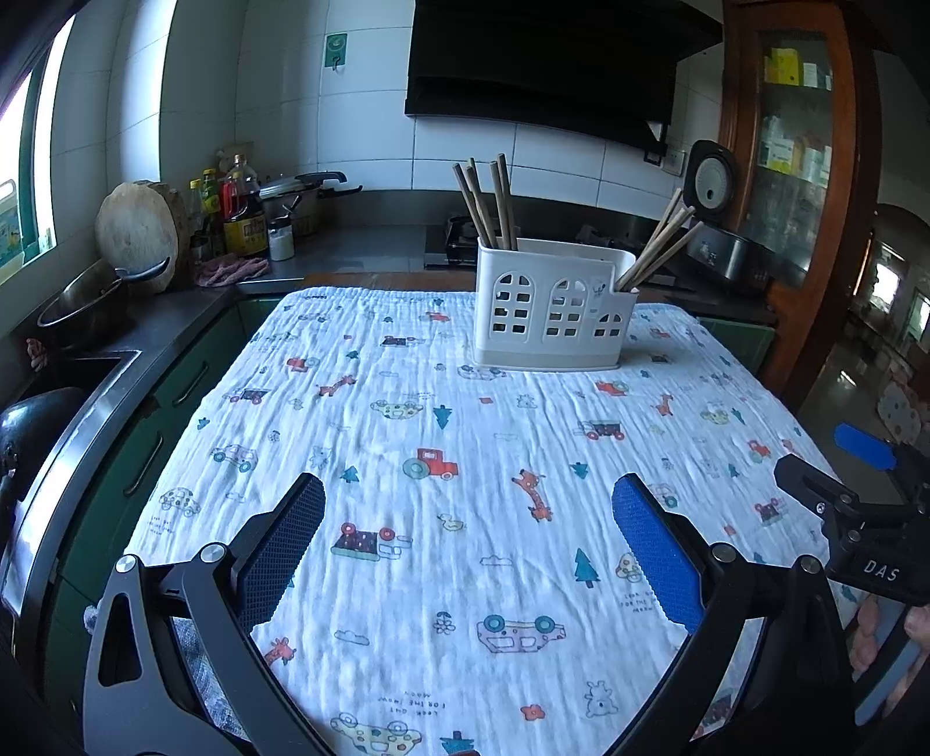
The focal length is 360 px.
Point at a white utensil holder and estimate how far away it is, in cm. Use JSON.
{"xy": [550, 308], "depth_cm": 38.3}
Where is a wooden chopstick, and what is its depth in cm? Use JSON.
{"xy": [457, 169], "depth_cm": 28.5}
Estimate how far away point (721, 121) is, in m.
0.894
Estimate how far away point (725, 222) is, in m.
1.029
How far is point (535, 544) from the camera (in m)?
0.239
